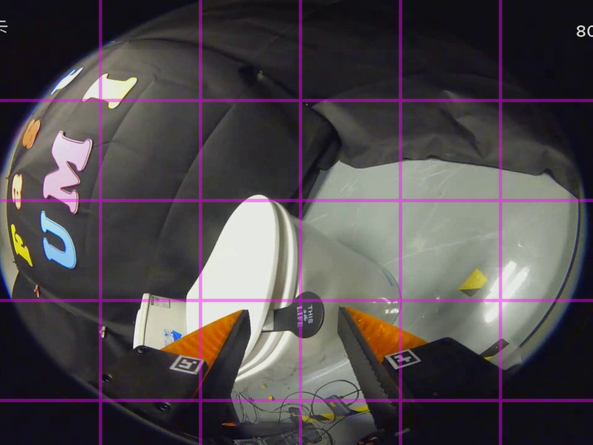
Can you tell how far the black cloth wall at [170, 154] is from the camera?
574 mm

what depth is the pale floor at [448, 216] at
441 mm

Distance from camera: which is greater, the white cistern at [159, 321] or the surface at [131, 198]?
the surface at [131, 198]

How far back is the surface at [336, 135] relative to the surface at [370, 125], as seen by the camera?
205 mm

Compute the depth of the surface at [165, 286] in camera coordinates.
795 mm

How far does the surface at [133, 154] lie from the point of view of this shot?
507 mm

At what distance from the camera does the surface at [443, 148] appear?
454 mm

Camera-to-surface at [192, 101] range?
514 mm

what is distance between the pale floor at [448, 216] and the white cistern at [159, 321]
851 mm

